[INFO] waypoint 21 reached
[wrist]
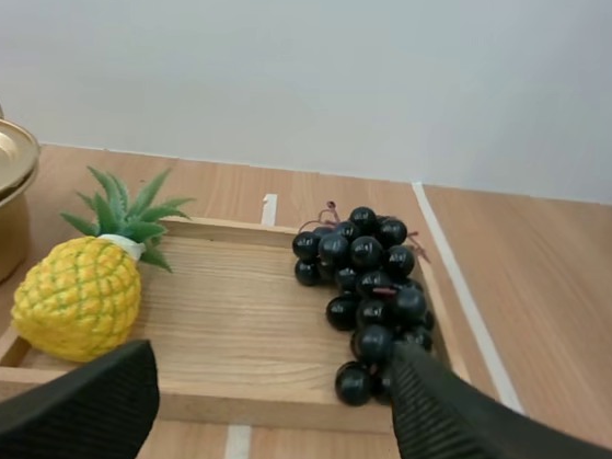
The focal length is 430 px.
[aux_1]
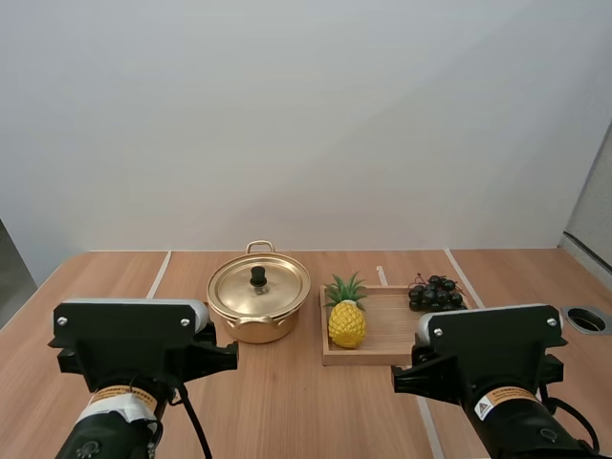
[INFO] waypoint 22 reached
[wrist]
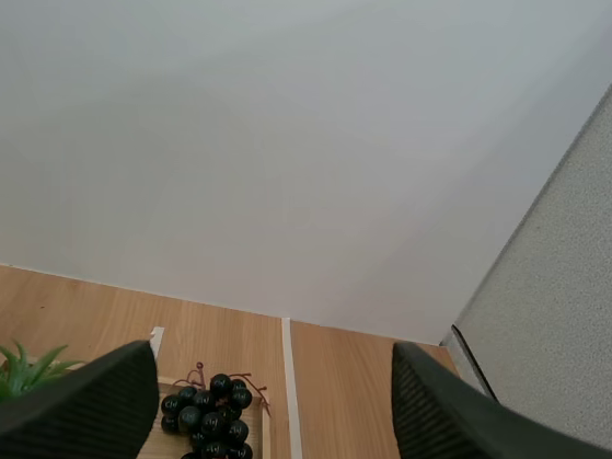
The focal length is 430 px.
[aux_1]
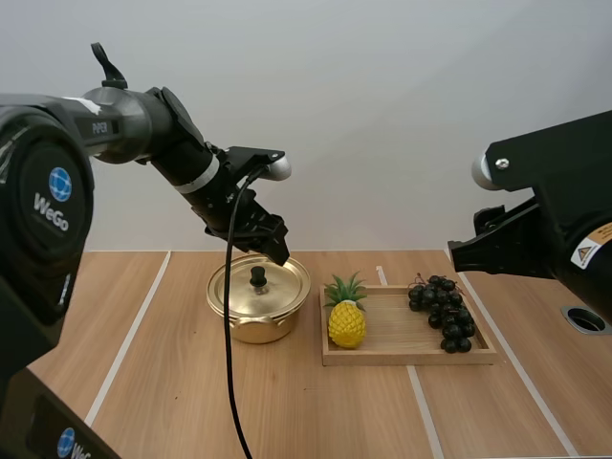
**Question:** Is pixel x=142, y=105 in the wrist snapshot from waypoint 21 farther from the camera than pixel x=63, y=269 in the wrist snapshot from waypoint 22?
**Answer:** No.

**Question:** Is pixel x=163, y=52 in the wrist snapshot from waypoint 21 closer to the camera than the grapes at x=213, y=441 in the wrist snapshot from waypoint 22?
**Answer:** No.

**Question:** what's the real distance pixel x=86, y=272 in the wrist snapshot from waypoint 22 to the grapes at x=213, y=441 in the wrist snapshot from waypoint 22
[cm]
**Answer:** Roughly 29.7 centimeters.

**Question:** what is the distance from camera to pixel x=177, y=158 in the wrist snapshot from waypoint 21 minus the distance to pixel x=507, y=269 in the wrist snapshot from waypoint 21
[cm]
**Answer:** Roughly 10.6 centimeters.

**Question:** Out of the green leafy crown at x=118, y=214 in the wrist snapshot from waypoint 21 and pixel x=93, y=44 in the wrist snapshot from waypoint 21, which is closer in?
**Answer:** The green leafy crown at x=118, y=214 in the wrist snapshot from waypoint 21.

